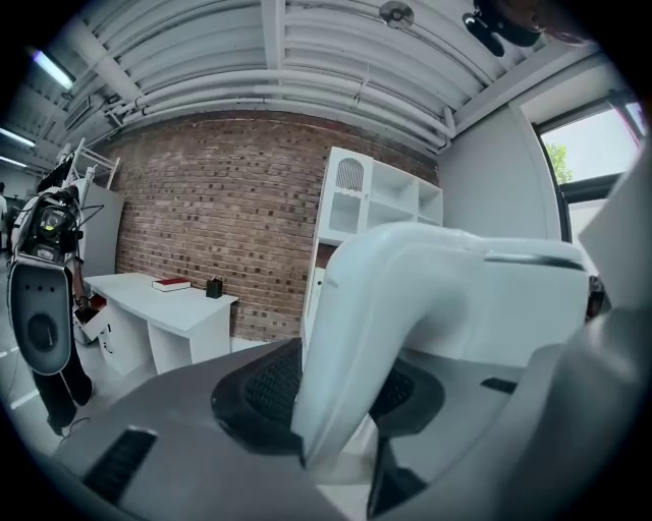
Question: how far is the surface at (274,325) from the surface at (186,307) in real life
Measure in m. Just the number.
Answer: 0.72

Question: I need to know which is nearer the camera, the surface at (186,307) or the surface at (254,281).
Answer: surface at (186,307)

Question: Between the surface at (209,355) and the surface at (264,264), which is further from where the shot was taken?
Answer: surface at (264,264)

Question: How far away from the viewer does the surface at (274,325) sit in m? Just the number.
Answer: 1.26

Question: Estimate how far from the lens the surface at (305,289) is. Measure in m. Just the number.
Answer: 1.30

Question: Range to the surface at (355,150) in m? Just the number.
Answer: 1.35

